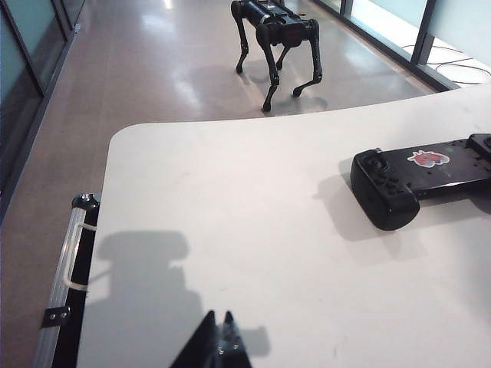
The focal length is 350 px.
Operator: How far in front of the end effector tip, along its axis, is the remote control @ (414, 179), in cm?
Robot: About 30.3 cm, forward only.
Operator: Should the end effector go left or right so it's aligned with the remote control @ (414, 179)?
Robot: Right, as far as I can tell.
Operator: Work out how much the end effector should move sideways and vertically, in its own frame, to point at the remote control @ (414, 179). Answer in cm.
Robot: It's 19.9 cm right and 11.6 cm down.
